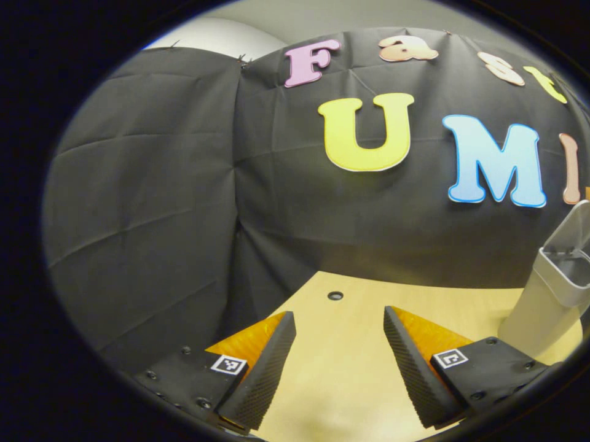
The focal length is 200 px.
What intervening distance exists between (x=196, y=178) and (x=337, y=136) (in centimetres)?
65.2

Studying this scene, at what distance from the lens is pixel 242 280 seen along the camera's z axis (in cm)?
106.1

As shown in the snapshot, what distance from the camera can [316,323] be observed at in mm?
552

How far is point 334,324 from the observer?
53.9 cm

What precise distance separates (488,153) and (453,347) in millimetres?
701

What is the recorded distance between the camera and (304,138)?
0.76 meters

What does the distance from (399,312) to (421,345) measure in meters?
0.05

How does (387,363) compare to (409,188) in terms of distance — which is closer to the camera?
(387,363)

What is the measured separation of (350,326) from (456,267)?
475mm

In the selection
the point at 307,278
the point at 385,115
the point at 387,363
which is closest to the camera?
the point at 387,363

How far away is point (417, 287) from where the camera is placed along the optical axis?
0.63 meters

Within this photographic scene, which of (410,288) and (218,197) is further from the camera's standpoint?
(218,197)

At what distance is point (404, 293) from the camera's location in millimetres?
616

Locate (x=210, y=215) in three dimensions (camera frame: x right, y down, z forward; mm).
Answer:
(-416, -30, 902)

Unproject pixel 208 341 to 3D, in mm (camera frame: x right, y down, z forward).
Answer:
(-503, 703, 783)

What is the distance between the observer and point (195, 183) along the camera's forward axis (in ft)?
2.69

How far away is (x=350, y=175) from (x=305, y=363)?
70.8cm

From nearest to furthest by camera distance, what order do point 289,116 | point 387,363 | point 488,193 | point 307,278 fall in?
point 387,363, point 488,193, point 289,116, point 307,278

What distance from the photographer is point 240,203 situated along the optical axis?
3.326 ft

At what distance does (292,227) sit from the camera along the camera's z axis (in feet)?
2.87

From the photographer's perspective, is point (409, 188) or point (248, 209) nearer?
point (409, 188)

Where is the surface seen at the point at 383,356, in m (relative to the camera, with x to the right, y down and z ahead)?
(0.207, 0.408, 0.358)

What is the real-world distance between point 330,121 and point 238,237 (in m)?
0.80
